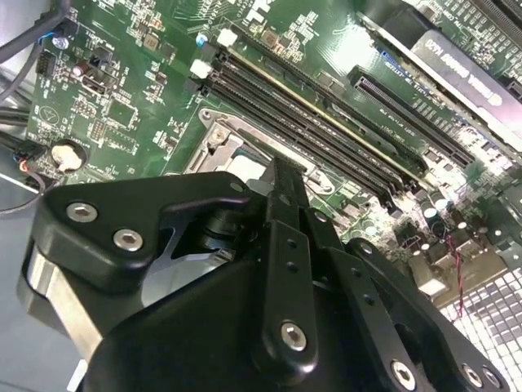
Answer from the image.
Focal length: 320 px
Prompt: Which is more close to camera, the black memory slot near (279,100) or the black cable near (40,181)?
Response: black memory slot

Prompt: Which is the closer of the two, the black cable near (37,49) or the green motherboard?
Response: black cable

